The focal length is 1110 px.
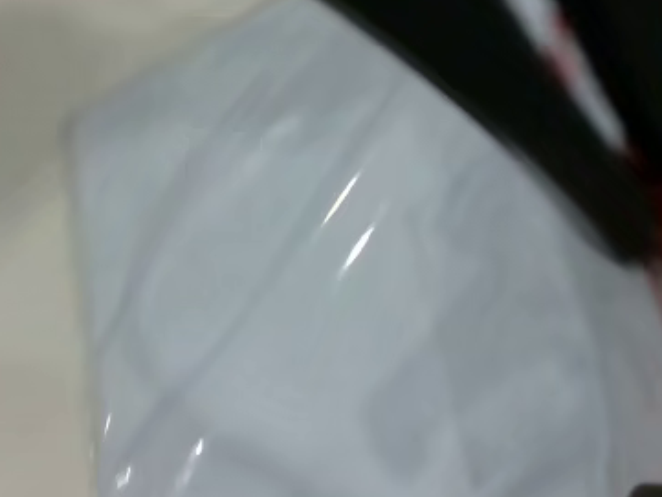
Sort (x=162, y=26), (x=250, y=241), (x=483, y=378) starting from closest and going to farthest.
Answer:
(x=483, y=378) < (x=250, y=241) < (x=162, y=26)

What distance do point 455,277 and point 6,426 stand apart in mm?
149

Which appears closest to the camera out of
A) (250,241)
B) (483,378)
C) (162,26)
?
(483,378)

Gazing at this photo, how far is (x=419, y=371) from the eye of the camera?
0.283m

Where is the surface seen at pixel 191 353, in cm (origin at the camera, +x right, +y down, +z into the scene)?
(-4.0, 3.0, 32.1)

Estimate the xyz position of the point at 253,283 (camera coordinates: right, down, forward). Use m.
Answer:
(-0.022, 0.010, 0.323)

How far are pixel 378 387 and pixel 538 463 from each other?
46 millimetres

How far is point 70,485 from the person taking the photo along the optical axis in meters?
0.319

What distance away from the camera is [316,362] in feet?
0.981

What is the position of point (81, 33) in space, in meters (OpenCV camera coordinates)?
(-0.094, -0.081, 0.417)

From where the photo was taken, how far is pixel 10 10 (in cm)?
44.6

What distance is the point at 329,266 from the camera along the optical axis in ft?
1.028

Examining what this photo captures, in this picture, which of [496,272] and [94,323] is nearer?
[496,272]

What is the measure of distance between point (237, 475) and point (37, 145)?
0.164m

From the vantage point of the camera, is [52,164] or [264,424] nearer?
[264,424]

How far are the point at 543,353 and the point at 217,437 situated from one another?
0.300 ft

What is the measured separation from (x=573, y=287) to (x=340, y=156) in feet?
0.283

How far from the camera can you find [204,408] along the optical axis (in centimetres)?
30.9

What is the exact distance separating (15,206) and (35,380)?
7.3cm

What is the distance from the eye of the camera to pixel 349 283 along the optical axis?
30.7cm

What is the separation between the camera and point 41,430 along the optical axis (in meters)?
0.333

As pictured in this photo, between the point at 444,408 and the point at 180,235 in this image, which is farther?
the point at 180,235

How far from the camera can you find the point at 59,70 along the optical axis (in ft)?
1.355
